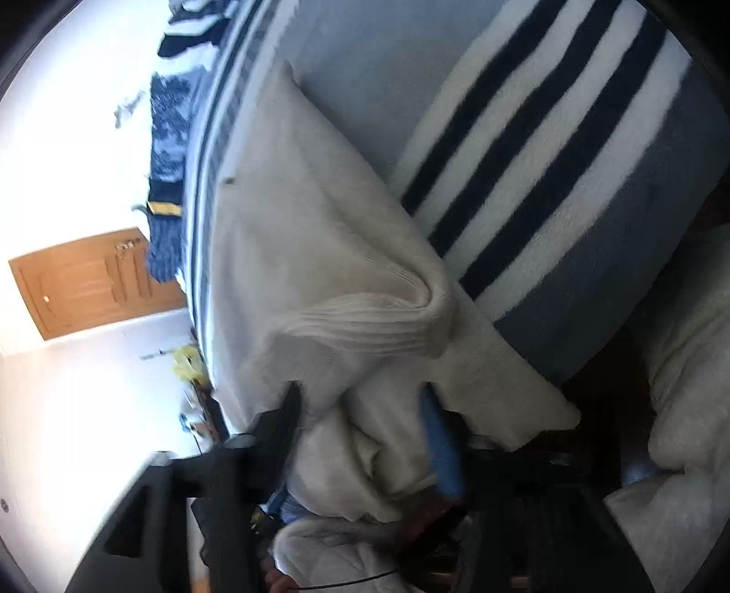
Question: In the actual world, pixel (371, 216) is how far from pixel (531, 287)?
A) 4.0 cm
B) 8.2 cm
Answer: B)

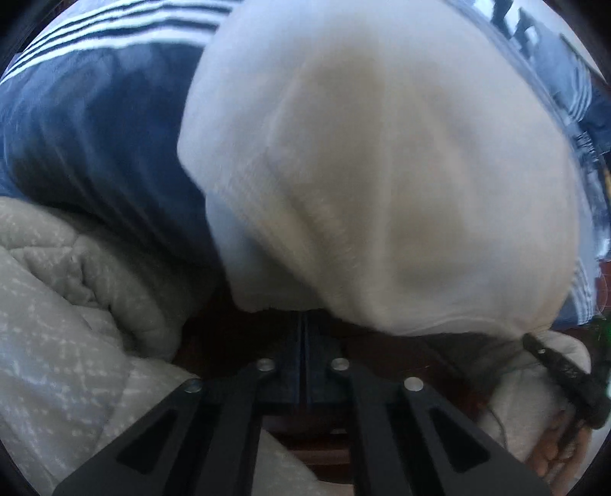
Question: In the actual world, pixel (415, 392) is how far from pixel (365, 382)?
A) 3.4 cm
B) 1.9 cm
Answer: B)

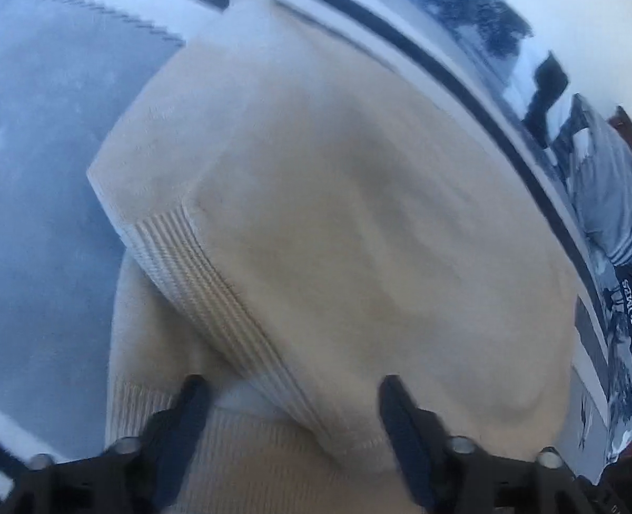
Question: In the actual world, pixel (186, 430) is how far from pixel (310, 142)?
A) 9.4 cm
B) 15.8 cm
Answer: B)

